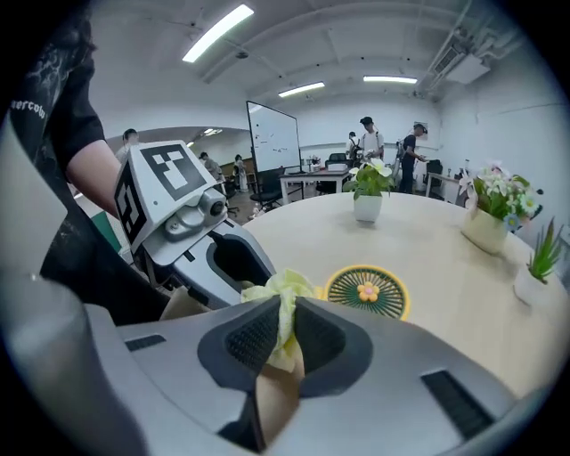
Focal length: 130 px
Which one is closer to the lens, the spot at (319, 143) or the spot at (218, 299), in this image?
Answer: the spot at (218, 299)
what depth is the spot at (349, 190) at
I need it in cm.
Answer: 30.7 cm
Order the spot at (367, 166) and the spot at (273, 224) by distance to the camera: which is closest?
Answer: the spot at (367, 166)
Where along the depth axis is the spot at (225, 154), counting from the camera, in cm?
Answer: 445.3 cm
Distance between the spot at (273, 224) and the spot at (367, 166) please
I need it in cm.
Answer: 27.8 cm
Compute the depth of the spot at (272, 182) in camera coordinates. I need it in cm.
Answer: 209.5 cm
Determine the distance from the spot at (349, 190) to the spot at (319, 143). I need it in cm.
Answer: 470.2 cm
What distance separates the spot at (272, 182) from the spot at (218, 299), in cm?
Answer: 218.4 cm
